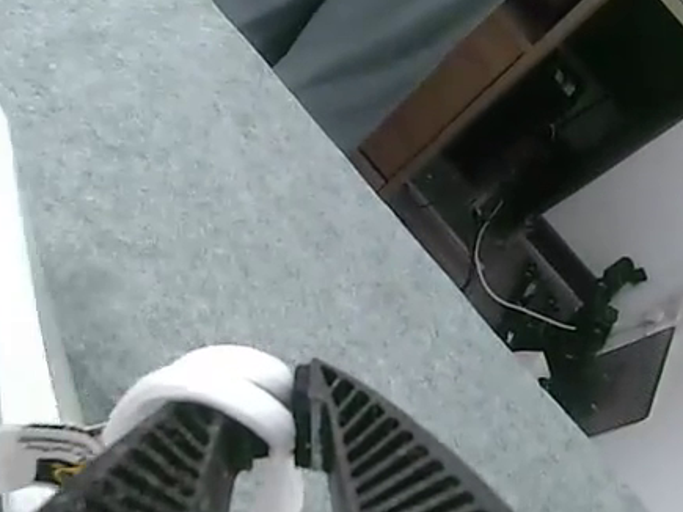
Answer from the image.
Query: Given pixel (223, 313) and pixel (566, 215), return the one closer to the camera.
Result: pixel (223, 313)
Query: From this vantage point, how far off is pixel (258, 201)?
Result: 20.6 in
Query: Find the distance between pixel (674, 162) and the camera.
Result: 65.6 in
